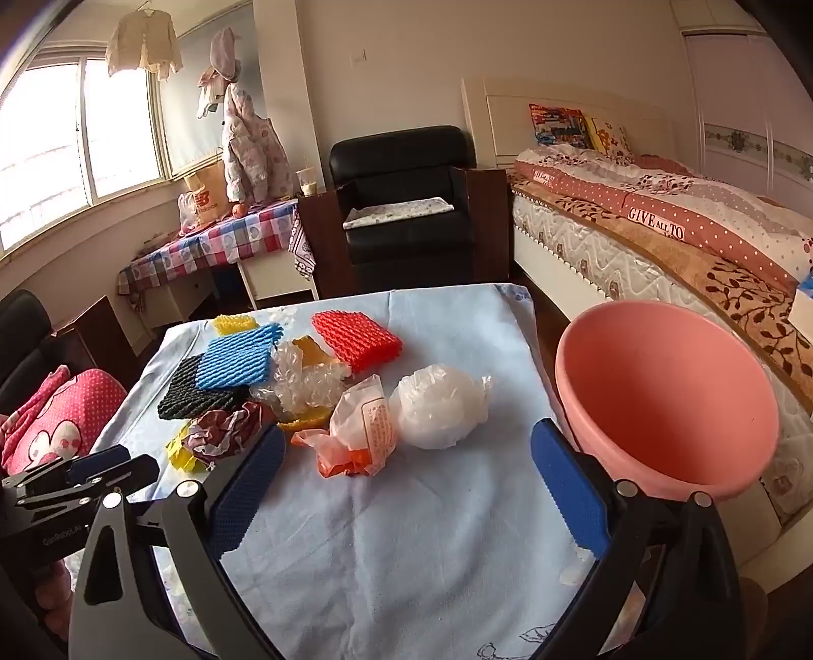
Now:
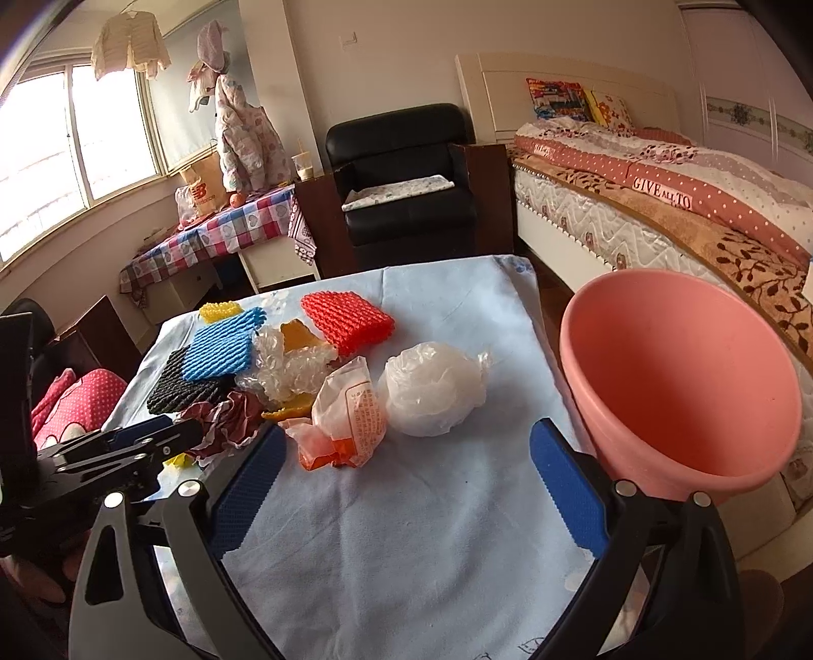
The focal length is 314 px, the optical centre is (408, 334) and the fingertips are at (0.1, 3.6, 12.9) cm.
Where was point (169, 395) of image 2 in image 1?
[182, 401]
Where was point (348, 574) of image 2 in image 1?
[362, 574]
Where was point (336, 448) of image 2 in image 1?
[352, 457]
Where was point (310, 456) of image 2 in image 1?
[328, 464]
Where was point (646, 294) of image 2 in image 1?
[636, 324]
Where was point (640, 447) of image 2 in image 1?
[629, 462]
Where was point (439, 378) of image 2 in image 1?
[449, 396]
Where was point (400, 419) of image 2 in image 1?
[412, 432]
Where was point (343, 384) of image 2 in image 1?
[359, 399]
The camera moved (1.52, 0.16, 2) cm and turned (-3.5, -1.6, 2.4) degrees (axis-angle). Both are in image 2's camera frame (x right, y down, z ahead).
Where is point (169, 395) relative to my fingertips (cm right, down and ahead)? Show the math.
Same point in image 1: (182, 401)
Lens distortion: too large to triangulate
Depth ≈ 21.3 cm
Right of the camera ≈ -21.0 cm
Down from the camera ≈ 5.3 cm
From the fingertips = (right, down, depth) - fingertips = (-21.0, 5.3, 21.3) - (0.1, 3.6, 12.9) = (-21.1, 1.7, 8.4) cm
Would closing now pinch that exact spot? no
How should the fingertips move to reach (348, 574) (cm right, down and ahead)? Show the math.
Same point in image 1: (362, 574)
Lens distortion: too large to triangulate
Depth ≈ 13.0 cm
Right of the camera ≈ -3.2 cm
Down from the camera ≈ 13.0 cm
From the fingertips = (right, down, depth) - fingertips = (-3.2, 13.0, 13.0) - (0.1, 3.6, 12.9) = (-3.3, 9.4, 0.1) cm
Would closing now pinch that exact spot? no
